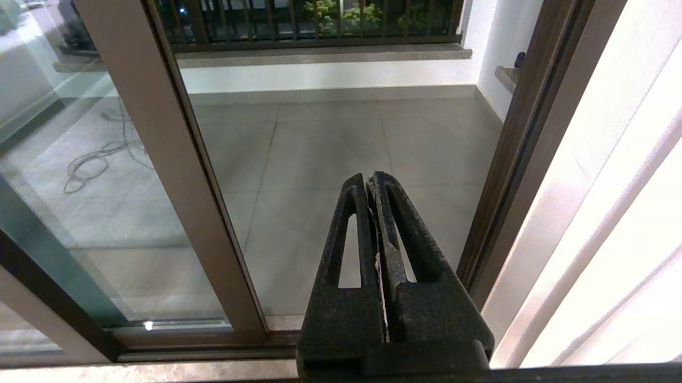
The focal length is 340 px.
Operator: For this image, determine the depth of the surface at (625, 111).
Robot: ~40 centimeters
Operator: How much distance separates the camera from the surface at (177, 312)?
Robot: ~96 centimeters
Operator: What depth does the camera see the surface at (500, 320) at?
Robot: ~80 centimeters
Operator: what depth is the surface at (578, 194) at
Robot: ~50 centimeters
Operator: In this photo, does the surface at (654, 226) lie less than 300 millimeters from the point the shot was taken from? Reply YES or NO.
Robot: NO
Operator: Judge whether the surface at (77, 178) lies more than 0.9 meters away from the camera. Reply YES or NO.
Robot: NO
